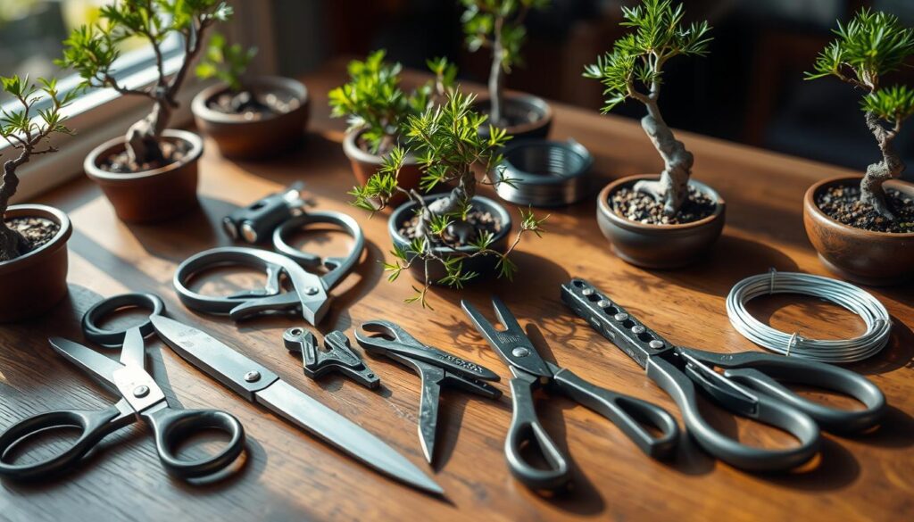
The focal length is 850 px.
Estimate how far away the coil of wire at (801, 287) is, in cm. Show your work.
Edges: (725, 301), (891, 332)
Real size across the view ≈ 18.3 cm
Apparent size = √((891 - 725)² + (332 - 301)²) = 169 px
Distance = focal length × real size / apparent size = 850 × 18.3 / 169 = 92.0 cm
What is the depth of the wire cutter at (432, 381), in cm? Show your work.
Edges: (356, 328), (434, 462)
Real size across the view ≈ 15.8 cm
Apparent size = √((434 - 356)² + (462 - 328)²) = 155 px
Distance = focal length × real size / apparent size = 850 × 15.8 / 155 = 86.6 cm
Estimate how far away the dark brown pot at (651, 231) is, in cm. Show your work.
Edges: (596, 222), (724, 222)
Real size across the view ≈ 15.2 cm
Apparent size = 724 - 596 = 128 px
Distance = focal length × real size / apparent size = 850 × 15.2 / 128 = 100.9 cm
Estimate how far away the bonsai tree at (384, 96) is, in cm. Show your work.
Edges: (363, 146), (454, 64)
Real size across the view ≈ 16.5 cm
Apparent size = √((454 - 363)² + (146 - 64)²) = 122 px
Distance = focal length × real size / apparent size = 850 × 16.5 / 122 = 115.0 cm
